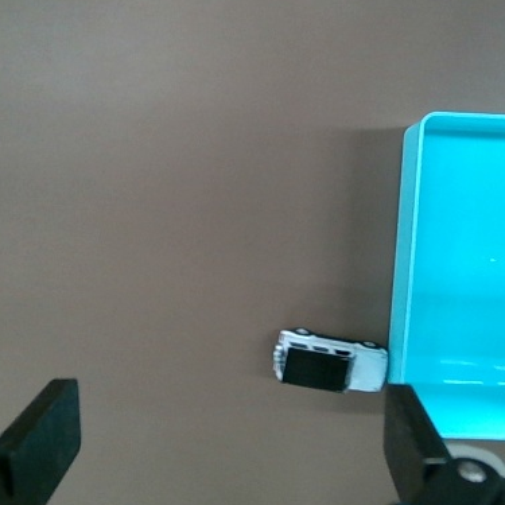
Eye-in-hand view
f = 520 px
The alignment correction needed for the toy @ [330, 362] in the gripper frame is 7.9 centimeters right and 16.1 centimeters down.
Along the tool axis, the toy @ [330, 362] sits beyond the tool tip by 38.8 centimeters.
